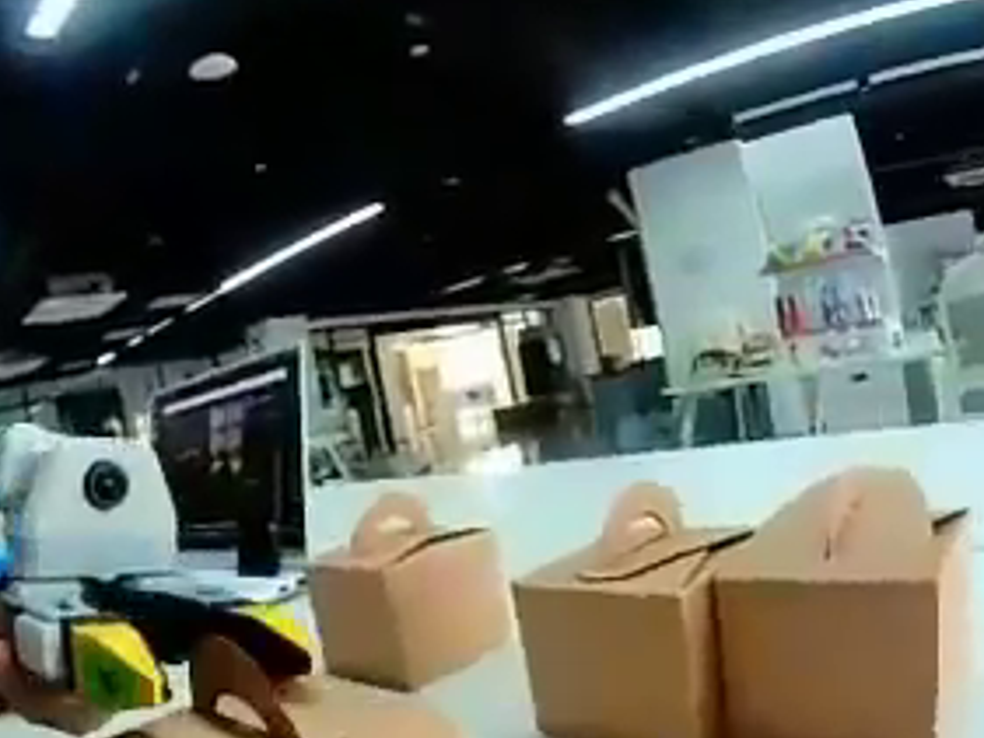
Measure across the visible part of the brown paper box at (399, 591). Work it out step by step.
Real size ~ 12.7 cm
Endpoints: (313, 607), (499, 573)
Size in the image = sqrt((499 - 313)**2 + (607 - 573)**2) = 189 px
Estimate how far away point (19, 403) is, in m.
5.143
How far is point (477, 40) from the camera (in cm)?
320.3
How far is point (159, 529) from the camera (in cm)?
32.2
